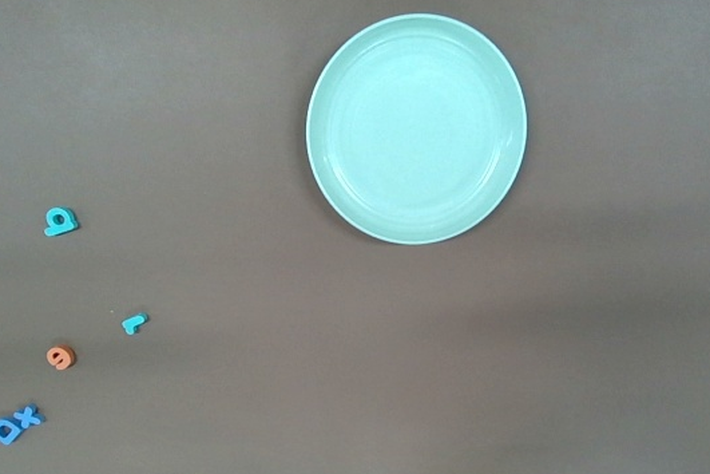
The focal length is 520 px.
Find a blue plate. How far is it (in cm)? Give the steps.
Location: (417, 114)
Endpoints: (416, 15), (416, 243)
Size in pixels = 243 − 15 = 228 px
True size ≈ 19.7 cm
Depth = focal length × true size ÷ size in pixels = 520 × 19.7 ÷ 228 = 44.9 cm
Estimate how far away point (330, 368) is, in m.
0.573
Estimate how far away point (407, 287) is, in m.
0.540
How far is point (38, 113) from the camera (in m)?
0.484
